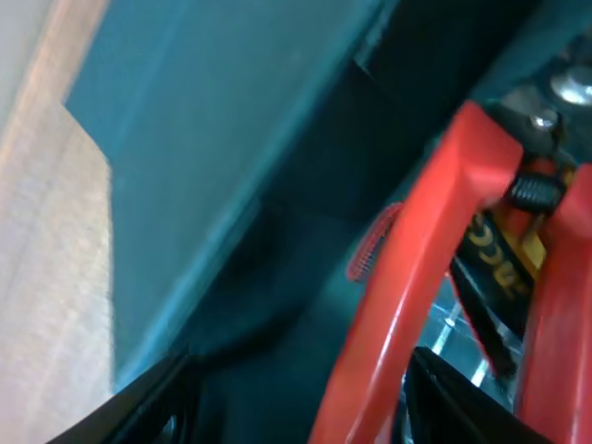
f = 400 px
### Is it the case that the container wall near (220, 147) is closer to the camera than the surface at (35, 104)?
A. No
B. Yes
B

